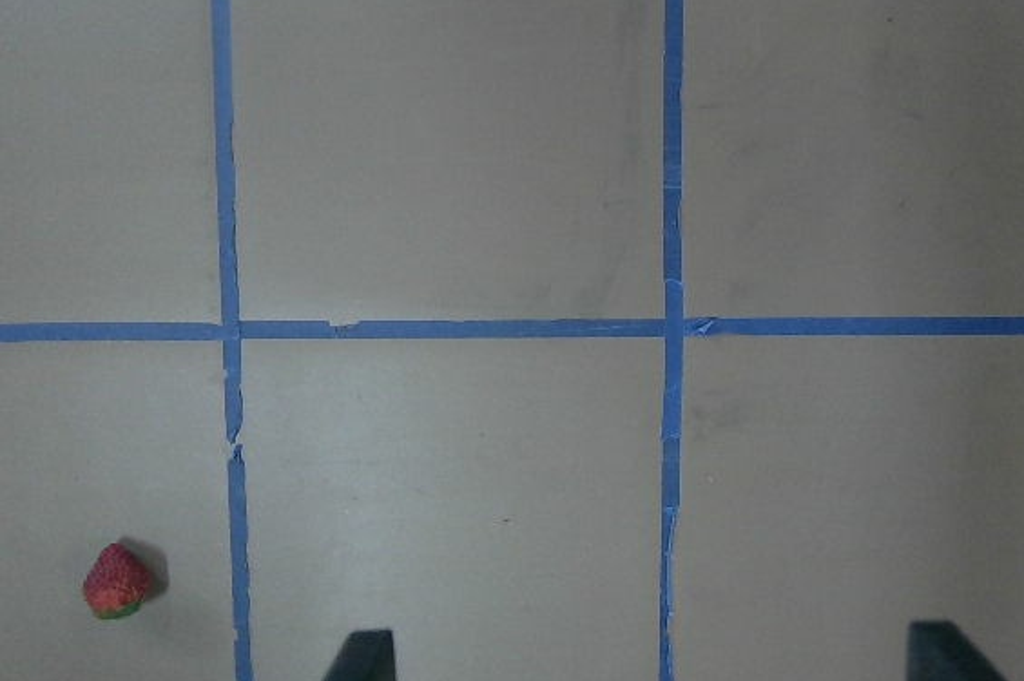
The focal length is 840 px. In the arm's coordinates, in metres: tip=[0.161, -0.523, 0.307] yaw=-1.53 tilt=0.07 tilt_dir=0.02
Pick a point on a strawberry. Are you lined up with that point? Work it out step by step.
Strawberry: at (118, 580)
Where the gripper would land: (610, 431)
Error right in the picture ≈ -0.266 m
Error up in the picture ≈ -0.073 m
Picture right, in the arm's axes = (cos(yaw), sin(yaw)) = (cos(-1.53), sin(-1.53)) = (0.041, -0.999)
Picture up, in the arm's axes = (-sin(yaw), cos(yaw)) = (0.999, 0.041)
Move = error right × picture right + error up × picture up = -0.266 × (0.041, -0.999) + (-0.073) × (0.999, 0.041) = (-0.084, 0.263) m
Goal = tip + move = (0.161, -0.523) + (-0.084, 0.263) = (0.077, -0.260) m
Length of the move = √((-0.084)² + 0.263²) = 0.276 m
Lined up (within 0.02 m)? 0.276 ≥ 0.02, so no
